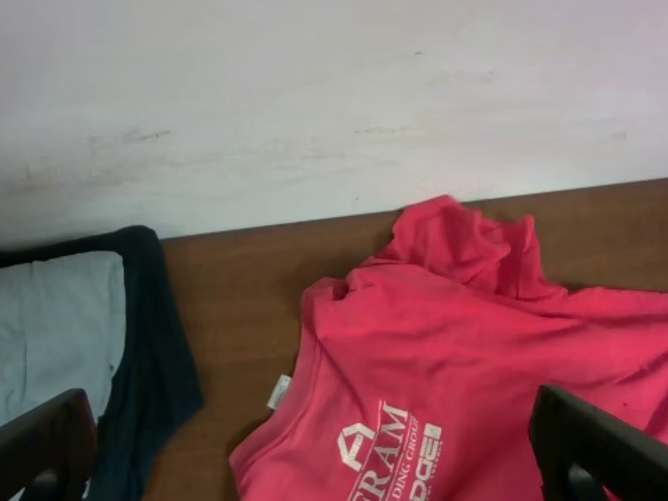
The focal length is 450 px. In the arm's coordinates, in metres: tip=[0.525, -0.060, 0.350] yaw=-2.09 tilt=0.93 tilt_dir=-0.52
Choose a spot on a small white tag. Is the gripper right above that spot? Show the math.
Small white tag: pixel (281, 387)
Where the gripper would land: (311, 466)
Offset right in the picture ≈ -0.030 m
Offset up in the picture ≈ 0.072 m
Picture right, in the arm's axes = (cos(yaw), sin(yaw)) = (cos(-2.09), sin(-2.09)) = (-0.496, -0.868)
Picture up, in the arm's axes = (-sin(yaw), cos(yaw)) = (0.868, -0.496)
Move = offset right × picture right + offset up × picture up = -0.030 × (-0.496, -0.868) + 0.072 × (0.868, -0.496) = (0.077, -0.010) m
Target = tip + move = (0.525, -0.060) + (0.077, -0.010) = (0.602, -0.070) m
Length of the move = √(0.077² + (-0.010)²) = 0.078 m
Lined up (within 0.02 m)? 0.078 ≥ 0.02, so no
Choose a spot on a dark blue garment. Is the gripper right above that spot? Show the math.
Dark blue garment: pixel (155, 401)
Where the gripper would land: (311, 466)
Offset right in the picture ≈ -0.146 m
Offset up in the picture ≈ 0.055 m
Picture right, in the arm's axes = (cos(yaw), sin(yaw)) = (cos(-2.09), sin(-2.09)) = (-0.496, -0.868)
Picture up, in the arm's axes = (-sin(yaw), cos(yaw)) = (0.868, -0.496)
Move = offset right × picture right + offset up × picture up = -0.146 × (-0.496, -0.868) + 0.055 × (0.868, -0.496) = (0.120, 0.099) m
Target = tip + move = (0.525, -0.060) + (0.120, 0.099) = (0.645, 0.039) m
Length of the move = √(0.120² + 0.099²) = 0.156 m
Lined up (within 0.02 m)? 0.156 ≥ 0.02, so no
